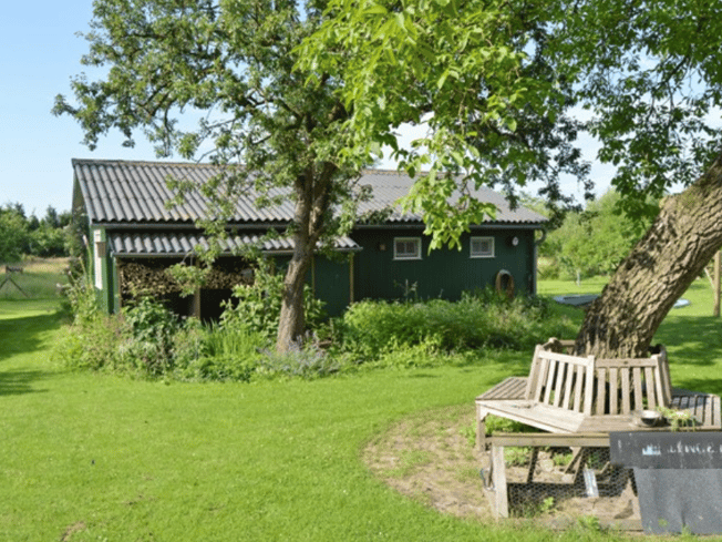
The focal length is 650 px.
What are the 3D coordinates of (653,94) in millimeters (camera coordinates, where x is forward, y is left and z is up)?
(9602, -4278, 2573)

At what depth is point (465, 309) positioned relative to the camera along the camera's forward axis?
13.8 meters

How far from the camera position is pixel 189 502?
5206 millimetres

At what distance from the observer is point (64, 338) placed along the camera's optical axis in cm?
1267

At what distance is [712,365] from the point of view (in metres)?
11.5

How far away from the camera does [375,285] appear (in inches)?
689

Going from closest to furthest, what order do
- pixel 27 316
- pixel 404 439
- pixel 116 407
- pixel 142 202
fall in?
pixel 404 439, pixel 116 407, pixel 142 202, pixel 27 316

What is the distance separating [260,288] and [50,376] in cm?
399

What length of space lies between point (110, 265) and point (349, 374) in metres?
6.22

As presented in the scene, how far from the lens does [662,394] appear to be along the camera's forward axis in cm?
560

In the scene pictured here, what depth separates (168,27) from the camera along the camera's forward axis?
390 inches

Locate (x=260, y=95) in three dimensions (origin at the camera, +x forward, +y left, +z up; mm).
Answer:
(9739, 1509, 2632)

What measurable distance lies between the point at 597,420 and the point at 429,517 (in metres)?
1.64

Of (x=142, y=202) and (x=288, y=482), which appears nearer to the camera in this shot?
(x=288, y=482)

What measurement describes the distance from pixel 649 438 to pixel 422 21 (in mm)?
3743

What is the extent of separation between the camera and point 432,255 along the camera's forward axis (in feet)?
60.6

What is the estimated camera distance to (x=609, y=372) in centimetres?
561

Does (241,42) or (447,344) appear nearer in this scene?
(241,42)

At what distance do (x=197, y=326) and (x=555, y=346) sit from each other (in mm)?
7371

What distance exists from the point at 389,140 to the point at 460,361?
24.0 feet

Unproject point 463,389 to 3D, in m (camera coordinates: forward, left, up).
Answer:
(9.43, -1.48, -1.71)

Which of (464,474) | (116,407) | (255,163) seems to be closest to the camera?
(464,474)

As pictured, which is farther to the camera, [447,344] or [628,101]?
[447,344]
